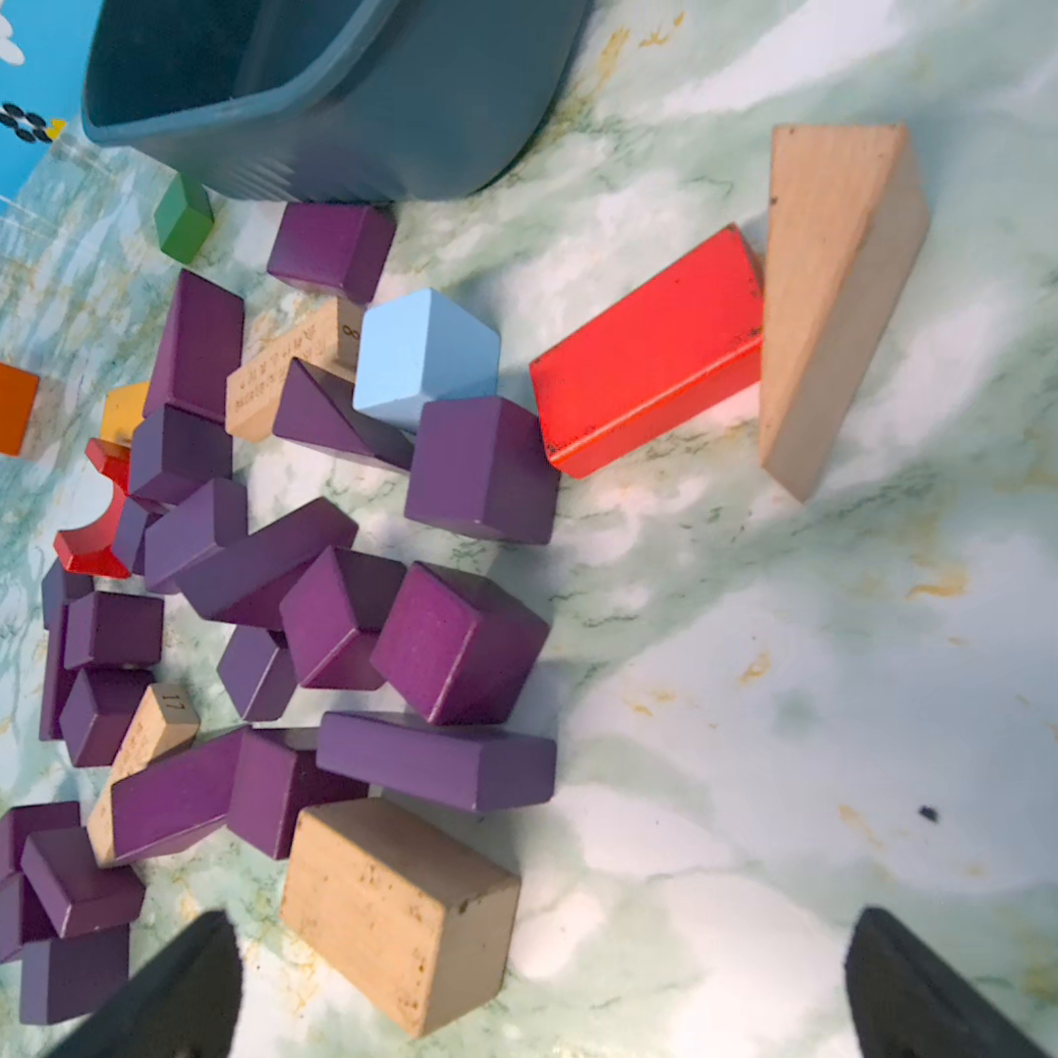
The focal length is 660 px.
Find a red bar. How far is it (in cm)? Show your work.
Pixel: (653, 352)
Endpoints: (617, 304), (695, 417)
Apparent size = sqrt((695 - 617)^2 + (417 - 304)^2) = 137 px
Actual size: about 3.2 cm
Depth = focal length * actual size / apparent size = 660 * 3.2 / 137 = 15.4 cm
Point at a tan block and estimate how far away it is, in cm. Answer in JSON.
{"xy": [398, 910], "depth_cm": 15.4}
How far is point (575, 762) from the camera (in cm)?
16.6
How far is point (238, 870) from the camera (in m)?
0.240
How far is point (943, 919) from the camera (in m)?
0.118
